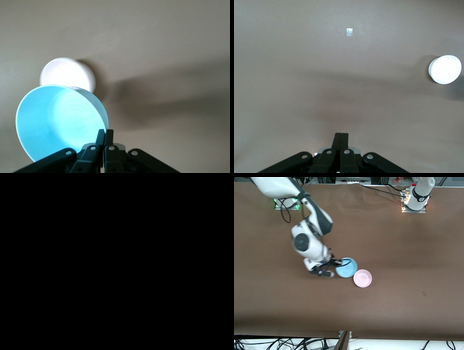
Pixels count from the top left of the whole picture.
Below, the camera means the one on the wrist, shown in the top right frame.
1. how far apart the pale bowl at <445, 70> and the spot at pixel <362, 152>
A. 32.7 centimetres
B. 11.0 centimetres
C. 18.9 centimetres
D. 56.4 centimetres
D
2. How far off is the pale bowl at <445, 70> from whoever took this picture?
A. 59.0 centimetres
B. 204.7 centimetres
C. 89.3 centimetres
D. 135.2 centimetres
A
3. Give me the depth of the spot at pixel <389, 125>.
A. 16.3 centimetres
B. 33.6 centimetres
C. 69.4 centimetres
C
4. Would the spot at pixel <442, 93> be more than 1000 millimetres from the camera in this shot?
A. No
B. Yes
A
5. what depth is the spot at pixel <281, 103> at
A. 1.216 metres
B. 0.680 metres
B
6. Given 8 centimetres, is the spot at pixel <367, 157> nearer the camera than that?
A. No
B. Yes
A
